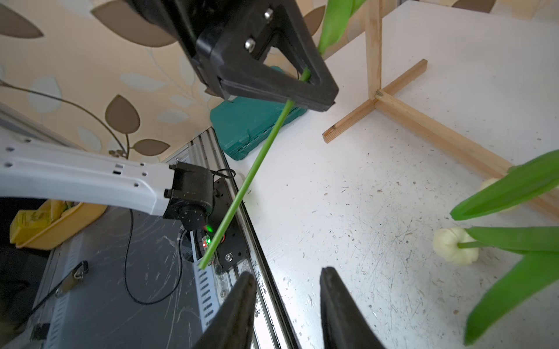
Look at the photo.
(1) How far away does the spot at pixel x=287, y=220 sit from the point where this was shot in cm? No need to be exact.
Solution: ~38 cm
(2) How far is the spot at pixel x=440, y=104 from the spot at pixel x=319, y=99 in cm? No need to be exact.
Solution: ~38 cm
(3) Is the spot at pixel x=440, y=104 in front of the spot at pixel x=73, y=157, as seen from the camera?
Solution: No
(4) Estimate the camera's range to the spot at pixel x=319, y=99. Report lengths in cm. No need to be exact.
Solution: ~13 cm
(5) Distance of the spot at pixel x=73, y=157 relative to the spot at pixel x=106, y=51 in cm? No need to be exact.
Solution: ~29 cm
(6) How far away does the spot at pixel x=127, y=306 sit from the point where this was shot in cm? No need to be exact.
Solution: ~41 cm
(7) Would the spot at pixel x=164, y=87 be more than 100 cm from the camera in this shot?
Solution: No
